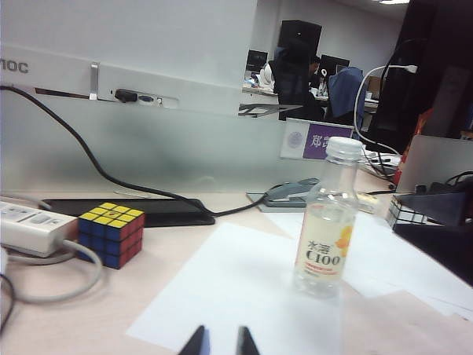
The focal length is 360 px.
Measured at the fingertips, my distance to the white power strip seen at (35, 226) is 16.2 in.
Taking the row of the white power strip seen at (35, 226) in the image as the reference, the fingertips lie below it.
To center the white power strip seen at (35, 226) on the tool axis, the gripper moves 10.0 in to the left and 6.4 in down.
